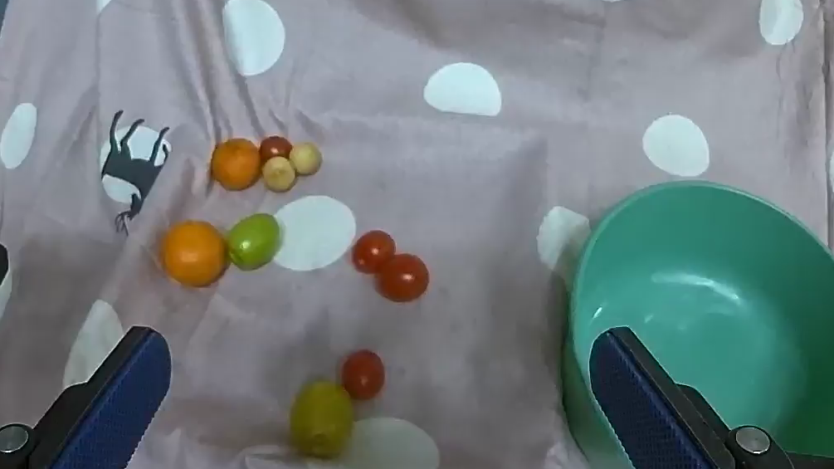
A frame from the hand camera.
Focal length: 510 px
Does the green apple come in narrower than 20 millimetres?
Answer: Nope.
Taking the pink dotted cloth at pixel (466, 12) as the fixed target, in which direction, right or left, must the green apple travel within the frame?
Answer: right
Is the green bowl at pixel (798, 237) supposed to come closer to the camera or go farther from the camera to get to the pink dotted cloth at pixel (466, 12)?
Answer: farther
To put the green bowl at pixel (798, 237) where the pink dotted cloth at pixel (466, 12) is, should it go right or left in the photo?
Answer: left
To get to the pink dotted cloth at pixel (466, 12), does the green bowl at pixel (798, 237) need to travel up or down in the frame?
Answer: up
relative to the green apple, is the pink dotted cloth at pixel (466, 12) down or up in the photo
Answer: up
